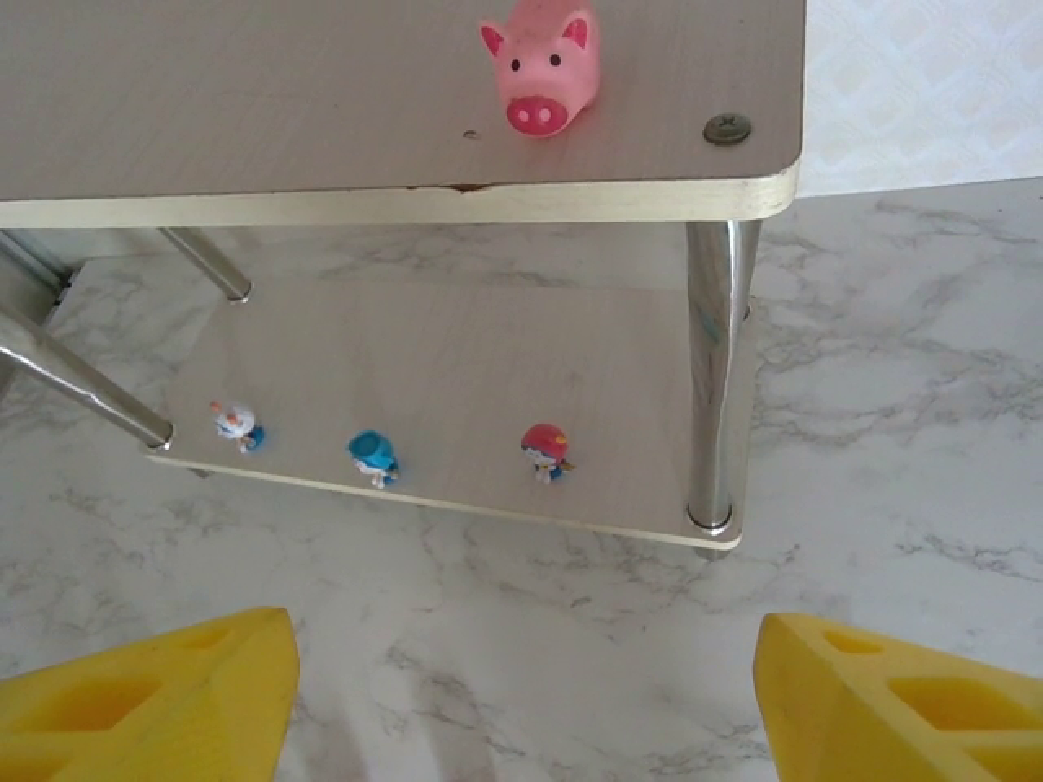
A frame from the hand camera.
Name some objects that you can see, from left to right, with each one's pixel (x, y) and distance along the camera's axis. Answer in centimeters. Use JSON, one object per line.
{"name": "white figurine", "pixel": [237, 422], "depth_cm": 49.3}
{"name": "blue hat figurine", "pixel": [372, 453], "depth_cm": 44.1}
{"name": "pink pig toy", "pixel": [546, 56], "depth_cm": 17.5}
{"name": "red hat figurine", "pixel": [546, 447], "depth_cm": 41.6}

